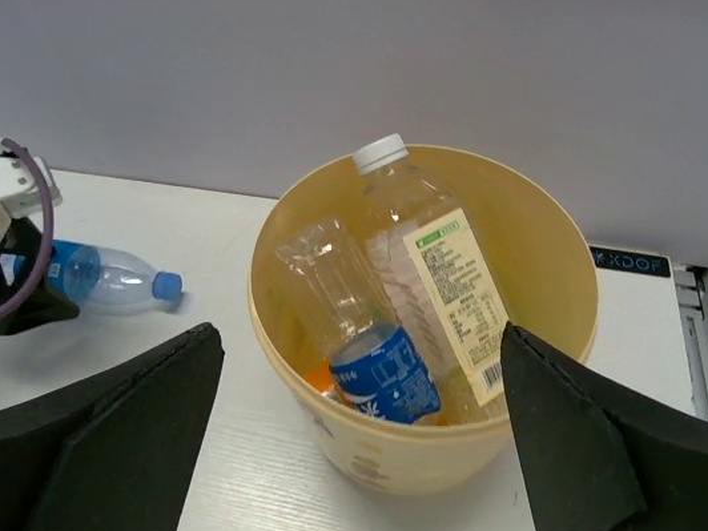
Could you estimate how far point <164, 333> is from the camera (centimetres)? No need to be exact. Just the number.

60

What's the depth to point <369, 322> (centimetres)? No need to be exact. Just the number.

39

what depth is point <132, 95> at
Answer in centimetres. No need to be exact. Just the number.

62

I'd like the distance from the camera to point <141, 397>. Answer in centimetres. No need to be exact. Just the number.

10

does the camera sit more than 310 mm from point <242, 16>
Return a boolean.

True

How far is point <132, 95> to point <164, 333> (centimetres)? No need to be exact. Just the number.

28

